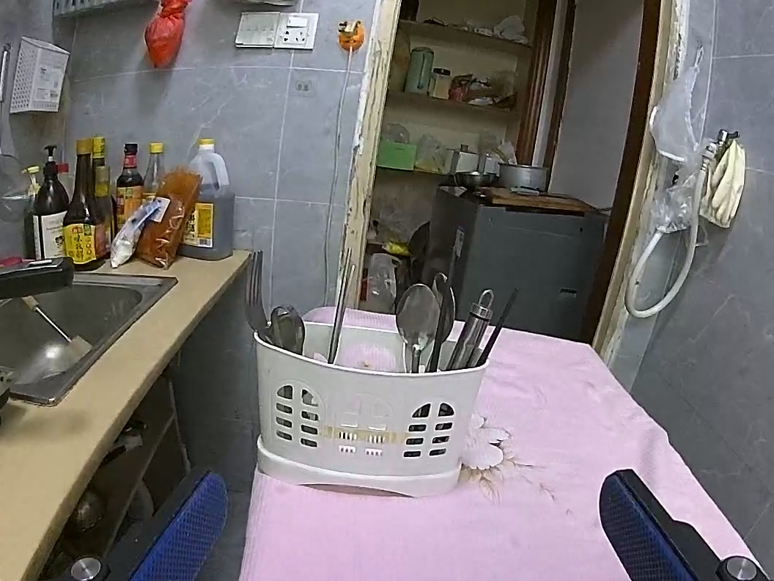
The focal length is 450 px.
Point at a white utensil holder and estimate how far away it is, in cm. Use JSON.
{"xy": [333, 423], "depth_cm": 34.2}
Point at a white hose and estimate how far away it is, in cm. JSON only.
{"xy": [699, 185], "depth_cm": 81.4}
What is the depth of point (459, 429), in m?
0.369
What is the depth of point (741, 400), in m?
0.777
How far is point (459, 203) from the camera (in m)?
1.476
